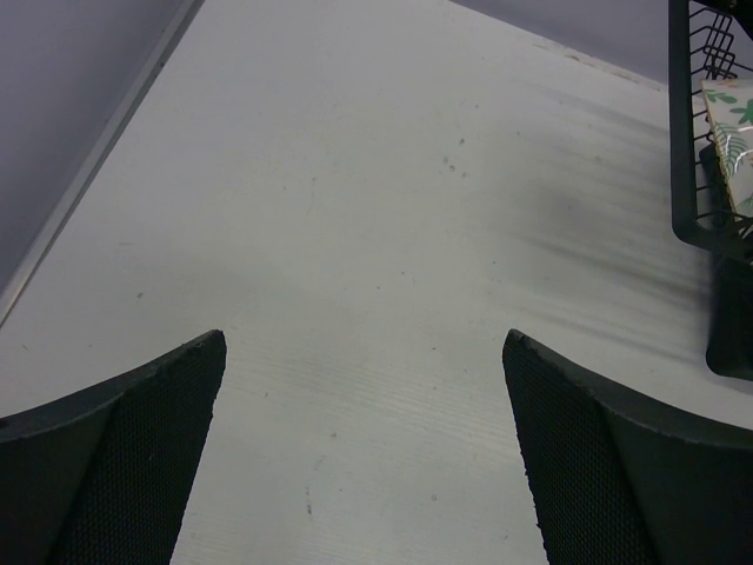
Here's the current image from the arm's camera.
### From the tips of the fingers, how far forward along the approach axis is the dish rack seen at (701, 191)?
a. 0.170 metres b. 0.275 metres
a

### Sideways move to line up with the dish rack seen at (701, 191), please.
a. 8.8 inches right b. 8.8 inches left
a

